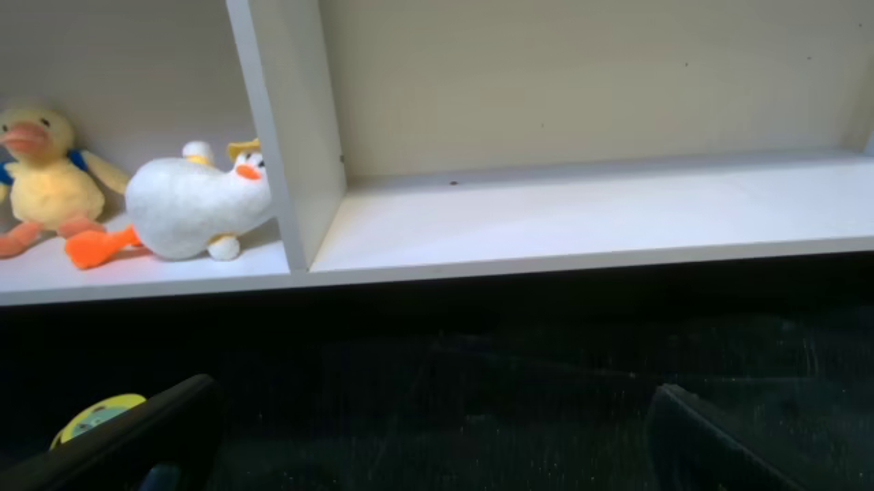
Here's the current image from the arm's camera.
what's the side-to-side gap from the fingers to the goose at pixel <191, 212>
Use a full sentence.

The arm's lateral step to align the jaws with the goose at pixel <191, 212> is 18.2 cm left.

Is the divider at pixel <280, 137> sitting left or right of the fingertips? Use a full sentence.

The lateral correction needed for the divider at pixel <280, 137> is to the left.

For the divider at pixel <280, 137>, give the up-or-down offset from the gripper's boresight in the wrist image. Use a full sentence.

Viewed through the wrist-mounted camera, the divider at pixel <280, 137> is displaced vertically from the gripper's boresight by 0.3 cm up.

How far forward must the end effector still travel before its fingertips draw level with the goose at pixel <191, 212>? Use a full sentence.

To be level with the goose at pixel <191, 212>, the gripper must still advance 22.3 cm.

